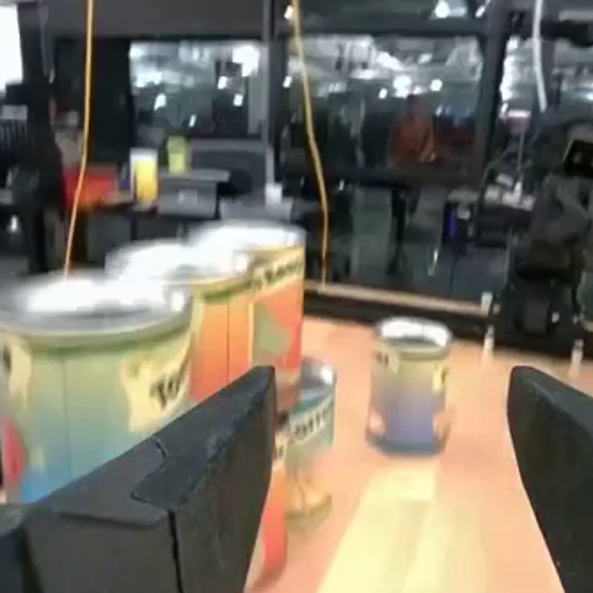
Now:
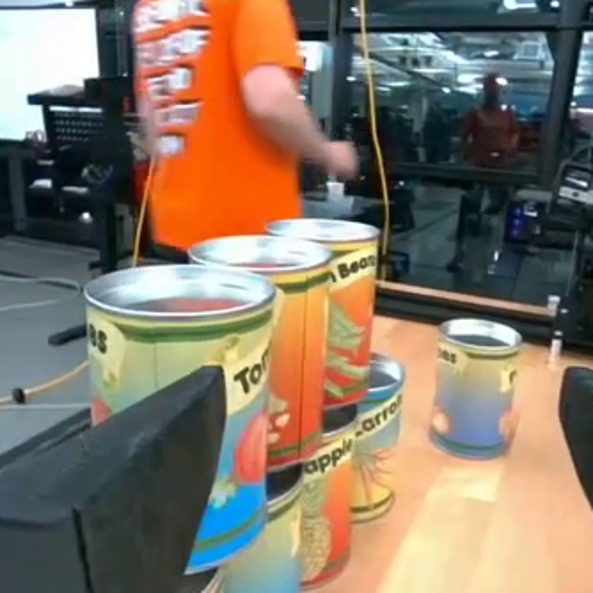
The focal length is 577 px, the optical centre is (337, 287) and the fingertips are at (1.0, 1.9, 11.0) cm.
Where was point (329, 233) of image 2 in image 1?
[252, 241]
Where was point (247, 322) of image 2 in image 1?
[162, 335]
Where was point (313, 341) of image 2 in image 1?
[237, 350]
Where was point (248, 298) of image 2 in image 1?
[163, 310]
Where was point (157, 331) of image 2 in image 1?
[65, 347]
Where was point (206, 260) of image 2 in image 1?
[121, 273]
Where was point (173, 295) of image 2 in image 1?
[84, 310]
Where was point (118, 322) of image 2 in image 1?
[23, 340]
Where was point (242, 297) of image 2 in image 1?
[157, 310]
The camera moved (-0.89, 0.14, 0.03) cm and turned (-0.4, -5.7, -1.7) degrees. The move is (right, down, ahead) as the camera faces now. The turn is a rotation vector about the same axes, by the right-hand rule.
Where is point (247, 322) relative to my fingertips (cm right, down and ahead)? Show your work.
Match in image 1: (162, 335)
Lens distortion: small
Without the rotation = (162, 335) rotated by (0.4, 5.7, 1.7) degrees = (222, 326)
Parallax in x = 222 − 247 = -25 px
Pixels from centre = 222 − 337 = -115 px
Depth = (focal length × move right − pixels from centre × move ahead) / parallax = (577 × (-0.89) − (-115) × 0.03) / (-25) = (-513.53 − (-3.45)) / (-25) = -510.08 / (-25) = 20.4 cm
Right of the camera = (x − centre x) × depth / focal length = (247 − 337) × 20.4 / 577 = -3.2 cm
Down from the camera = (y − centre y) × depth / focal length = (322 − 287) × 20.4 / 577 = 1.2 cm
From the fingertips = (right, down, depth) − fingertips = (-3.2, 1.2, 20.4) − (1.0, 1.9, 11.0) = (-4.2, -0.7, 9.4) cm
Would the fingertips close on that exact spot? no
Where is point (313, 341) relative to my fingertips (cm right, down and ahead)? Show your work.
Match in image 1: (237, 350)
Lens distortion: small
Without the rotation = (237, 350) rotated by (0.4, 5.7, 1.7) degrees = (294, 343)
Parallax in x = 294 − 313 = -19 px
Pixels from centre = 294 − 337 = -43 px
Depth = (focal length × move right − pixels from centre × move ahead) / parallax = (577 × (-0.89) − (-43) × 0.03) / (-19) = (-513.53 − (-1.29)) / (-19) = -512.24 / (-19) = 27.0 cm
Right of the camera = (x − centre x) × depth / focal length = (313 − 337) × 27.0 / 577 = -1.1 cm
Down from the camera = (y − centre y) × depth / focal length = (341 − 287) × 27.0 / 577 = 2.5 cm
From the fingertips = (right, down, depth) − fingertips = (-1.1, 2.5, 27.0) − (1.0, 1.9, 11.0) = (-2.1, 0.6, 16.0) cm
Would the fingertips close on that exact spot? no
